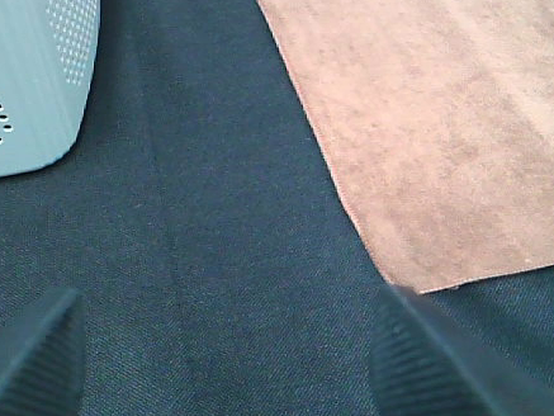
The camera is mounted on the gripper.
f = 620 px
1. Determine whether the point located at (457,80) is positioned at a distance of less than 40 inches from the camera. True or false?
true
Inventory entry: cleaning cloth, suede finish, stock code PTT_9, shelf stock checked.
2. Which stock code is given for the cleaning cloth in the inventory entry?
Stock code PTT_9
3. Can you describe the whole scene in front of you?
You are looking down at a dark navy woven fabric that covers the surface. A flat pinkish-tan cloth lies at the upper right, and part of a light blue plastic container with holes in it is at the upper left. Your two dark, ridged gripper fingers are blurred in the lower corners, with nothing held between them.
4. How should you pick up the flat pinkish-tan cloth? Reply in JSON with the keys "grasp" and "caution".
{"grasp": "Pinch the cloth at its near corner or along an edge and lift it slowly", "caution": "Avoid catching the dark fabric underneath along with it"}
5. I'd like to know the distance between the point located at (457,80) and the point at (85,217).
12.5 inches
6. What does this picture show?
A pinkish-tan cloth and part of a pale blue perforated plastic container are on a dark blue fabric surface, with your gripper's fingers at the bottom edge.
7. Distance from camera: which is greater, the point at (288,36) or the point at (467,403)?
the point at (288,36)
